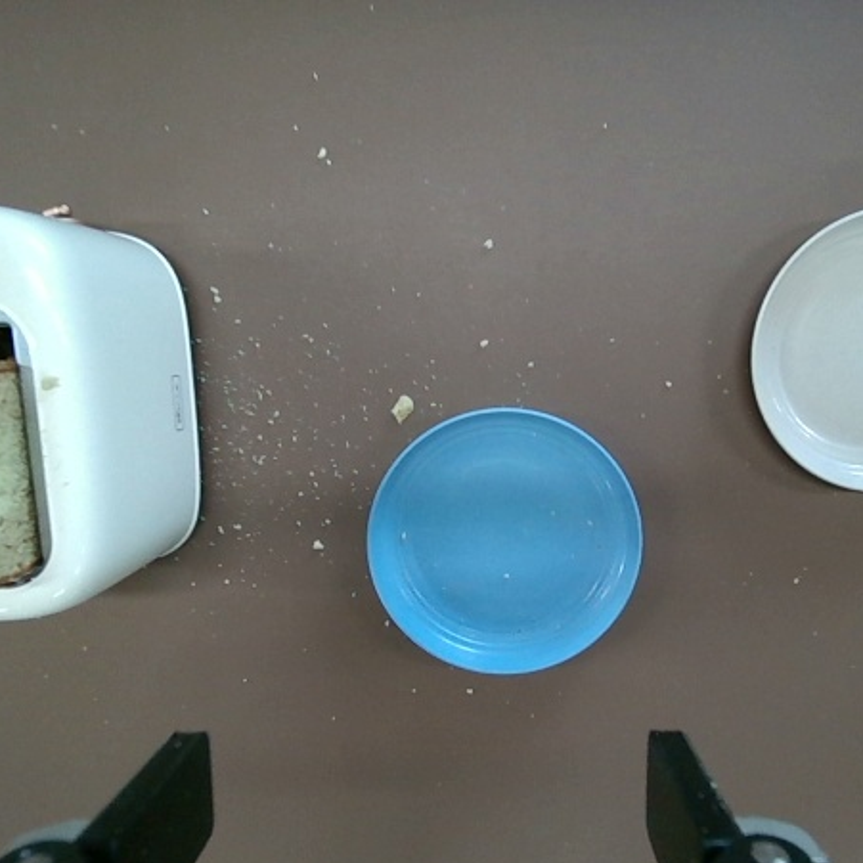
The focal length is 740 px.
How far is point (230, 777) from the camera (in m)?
0.593
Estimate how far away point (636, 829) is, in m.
0.598
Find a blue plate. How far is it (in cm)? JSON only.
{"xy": [504, 540], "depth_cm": 55.4}
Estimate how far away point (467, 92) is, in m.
0.508
